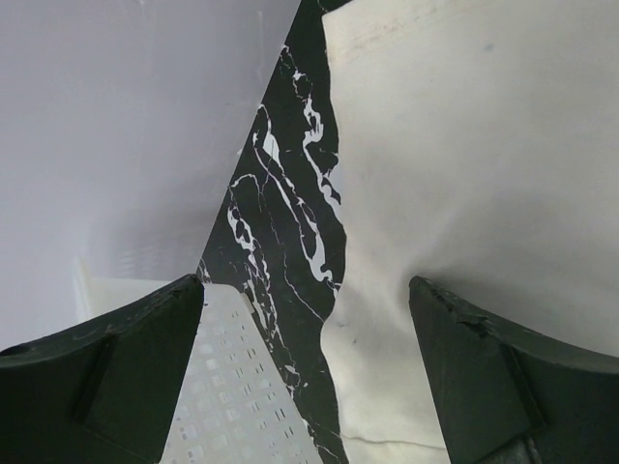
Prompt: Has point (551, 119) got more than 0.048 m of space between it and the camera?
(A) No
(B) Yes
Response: (B)

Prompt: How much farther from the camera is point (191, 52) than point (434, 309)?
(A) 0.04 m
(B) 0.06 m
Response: (B)

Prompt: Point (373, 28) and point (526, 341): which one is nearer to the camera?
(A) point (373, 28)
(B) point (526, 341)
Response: (B)

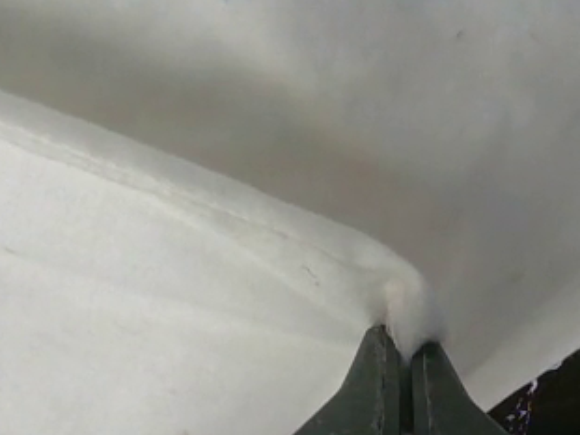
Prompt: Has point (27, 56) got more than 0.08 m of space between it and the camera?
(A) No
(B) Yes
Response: (B)

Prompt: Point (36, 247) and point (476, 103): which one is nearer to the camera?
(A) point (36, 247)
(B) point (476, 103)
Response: (B)

